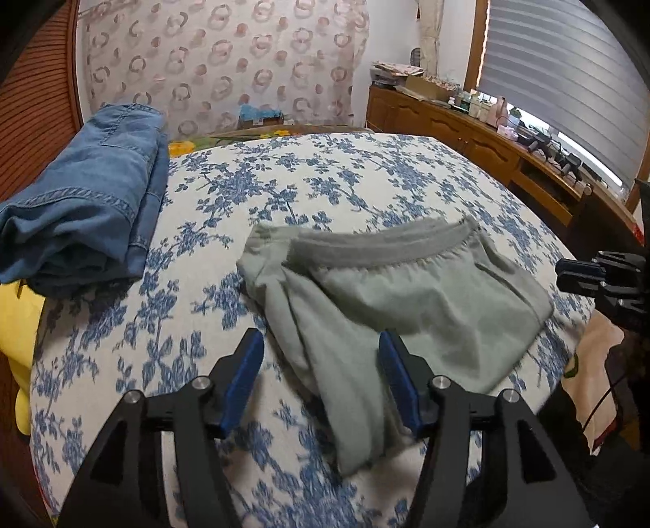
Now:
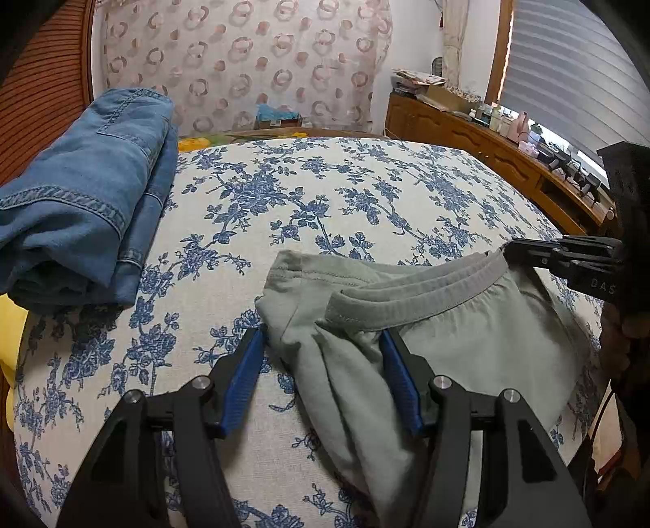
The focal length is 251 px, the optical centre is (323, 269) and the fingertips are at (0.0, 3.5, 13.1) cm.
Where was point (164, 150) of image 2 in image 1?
[158, 156]
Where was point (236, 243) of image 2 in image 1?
[222, 226]
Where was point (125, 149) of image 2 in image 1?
[128, 156]
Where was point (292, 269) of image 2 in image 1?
[263, 237]
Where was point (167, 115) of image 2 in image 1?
[159, 126]
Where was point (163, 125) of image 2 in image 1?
[156, 135]
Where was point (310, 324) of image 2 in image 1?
[274, 274]
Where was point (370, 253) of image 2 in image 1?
[329, 226]
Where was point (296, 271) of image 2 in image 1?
[266, 239]
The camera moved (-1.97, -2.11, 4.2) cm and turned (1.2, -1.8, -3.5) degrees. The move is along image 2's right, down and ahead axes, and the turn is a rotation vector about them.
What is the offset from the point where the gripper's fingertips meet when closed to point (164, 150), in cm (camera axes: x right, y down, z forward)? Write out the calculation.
Match in image 1: (158, 156)
Lens distortion: too large to triangulate
Depth ≈ 20.6 cm
Right of the camera ≈ -17.1 cm
Down from the camera ≈ -12.7 cm
From the fingertips = (right, down, depth) − fingertips = (-17.1, -12.7, 20.6) − (0.0, 3.5, 13.1) = (-17.1, -16.2, 7.5) cm
Would the fingertips close on that exact spot? no
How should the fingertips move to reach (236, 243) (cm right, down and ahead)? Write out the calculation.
Match in image 1: (222, 226)
Lens distortion: too large to triangulate
Depth ≈ 17.2 cm
Right of the camera ≈ -6.3 cm
Down from the camera ≈ -1.9 cm
From the fingertips = (right, down, depth) − fingertips = (-6.3, -1.9, 17.2) − (0.0, 3.5, 13.1) = (-6.3, -5.4, 4.1) cm
Would the fingertips close on that exact spot? no
